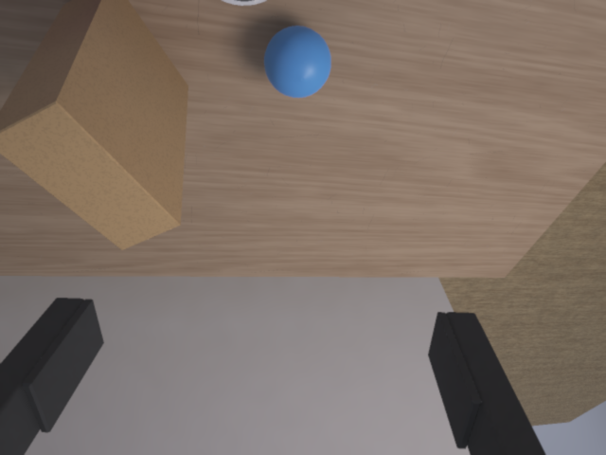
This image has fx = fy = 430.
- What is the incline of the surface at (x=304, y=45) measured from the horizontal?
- roughly 53°
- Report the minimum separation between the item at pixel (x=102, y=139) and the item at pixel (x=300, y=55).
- roughly 7.3 cm
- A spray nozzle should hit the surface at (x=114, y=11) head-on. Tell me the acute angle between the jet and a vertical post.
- roughly 90°
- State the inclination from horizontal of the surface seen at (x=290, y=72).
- roughly 23°
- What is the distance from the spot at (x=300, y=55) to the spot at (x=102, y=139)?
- roughly 17.4 cm
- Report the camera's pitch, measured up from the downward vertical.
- roughly 48°
